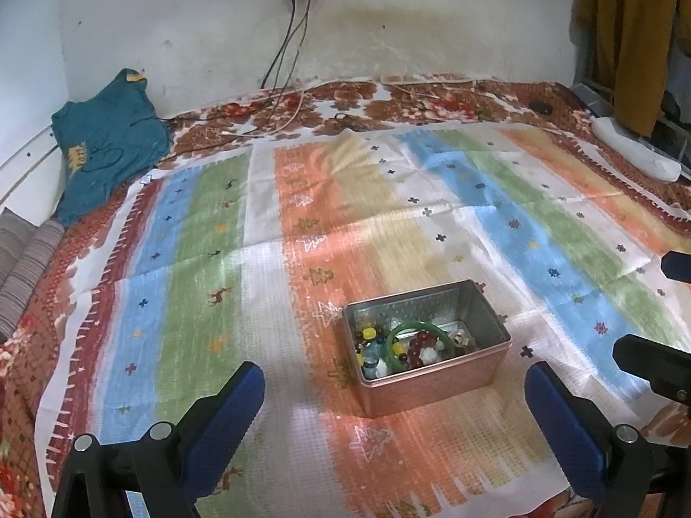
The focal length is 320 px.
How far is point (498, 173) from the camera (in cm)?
66.9
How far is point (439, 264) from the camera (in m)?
0.451
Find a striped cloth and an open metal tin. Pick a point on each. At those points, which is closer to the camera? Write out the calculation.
Striped cloth: pixel (210, 255), depth ≈ 42.3 cm
Open metal tin: pixel (430, 386), depth ≈ 27.6 cm
Depths: 27.6 < 42.3
Closer: open metal tin
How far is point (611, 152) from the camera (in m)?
0.883
